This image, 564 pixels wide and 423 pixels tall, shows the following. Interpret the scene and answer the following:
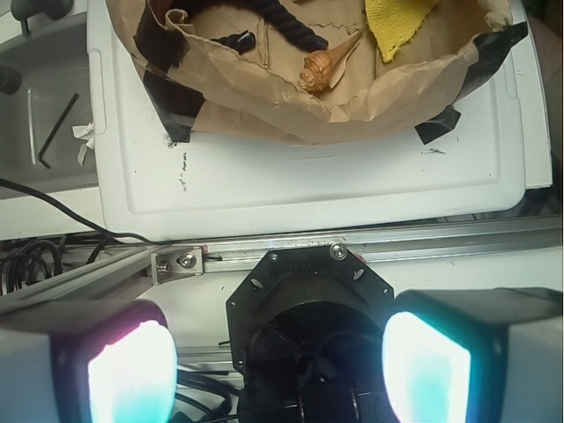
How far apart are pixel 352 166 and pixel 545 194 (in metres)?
0.209

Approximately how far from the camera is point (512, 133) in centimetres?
27.2

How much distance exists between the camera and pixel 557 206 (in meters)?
0.277

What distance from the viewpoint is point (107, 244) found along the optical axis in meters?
0.321

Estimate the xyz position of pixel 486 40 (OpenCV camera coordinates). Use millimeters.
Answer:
(116, -93, 141)

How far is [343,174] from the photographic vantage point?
0.285 meters

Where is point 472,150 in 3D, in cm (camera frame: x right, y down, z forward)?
(20.2, -6.5, 27.5)

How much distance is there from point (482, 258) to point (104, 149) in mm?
412

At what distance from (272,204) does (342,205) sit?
0.069 m

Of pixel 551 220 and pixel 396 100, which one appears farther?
pixel 551 220

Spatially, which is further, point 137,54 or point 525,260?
point 525,260

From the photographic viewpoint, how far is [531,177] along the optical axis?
27.3 cm

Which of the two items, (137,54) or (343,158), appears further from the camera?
(343,158)

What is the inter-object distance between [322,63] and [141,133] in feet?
0.625

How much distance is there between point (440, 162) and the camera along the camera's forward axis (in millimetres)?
278

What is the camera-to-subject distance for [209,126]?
221 mm

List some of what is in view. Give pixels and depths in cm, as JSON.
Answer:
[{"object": "white board", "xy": [308, 185], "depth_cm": 28.8}, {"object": "yellow cloth", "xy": [397, 25], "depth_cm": 26.3}, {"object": "metal rail", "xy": [370, 248], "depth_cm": 28.9}]

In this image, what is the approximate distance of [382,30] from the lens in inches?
10.24
